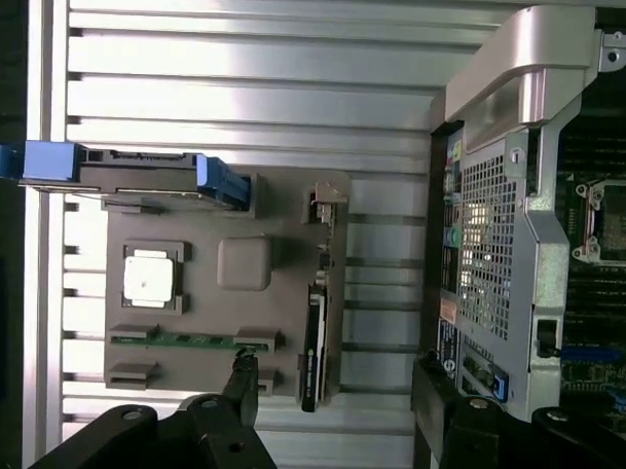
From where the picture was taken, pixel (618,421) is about 35 cm away.
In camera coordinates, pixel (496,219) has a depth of 25 cm.
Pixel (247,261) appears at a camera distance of 23 cm.
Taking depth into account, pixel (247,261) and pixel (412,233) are 19 cm apart.
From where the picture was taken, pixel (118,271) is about 36 cm away.
